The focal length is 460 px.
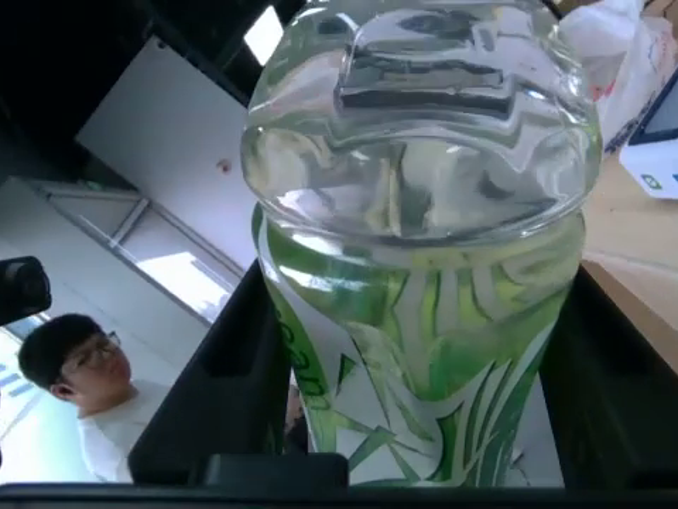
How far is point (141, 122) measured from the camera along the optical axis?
3523 mm

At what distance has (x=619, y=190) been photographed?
48.9 centimetres

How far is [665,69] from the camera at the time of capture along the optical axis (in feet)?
1.739

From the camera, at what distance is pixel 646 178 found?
377 mm

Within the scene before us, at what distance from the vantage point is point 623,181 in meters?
0.494
